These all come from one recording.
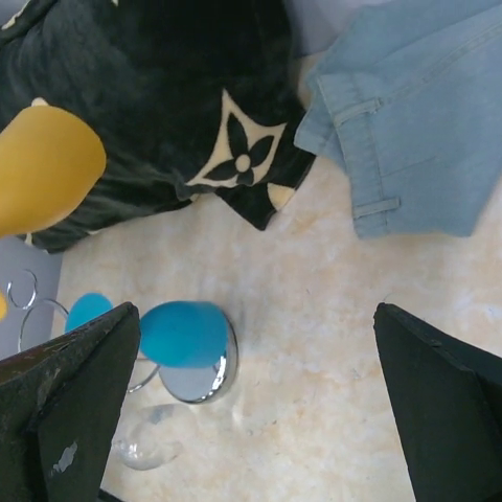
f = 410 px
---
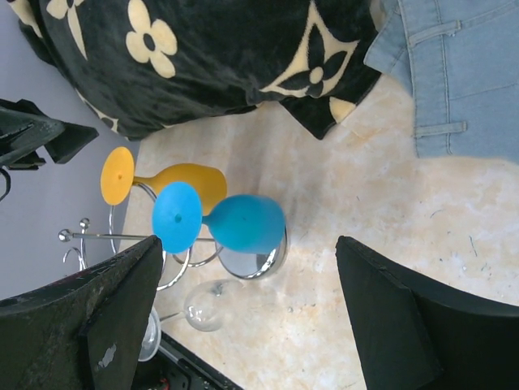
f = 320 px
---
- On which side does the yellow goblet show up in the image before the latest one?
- Left.
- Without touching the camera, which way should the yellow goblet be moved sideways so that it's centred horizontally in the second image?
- Right.
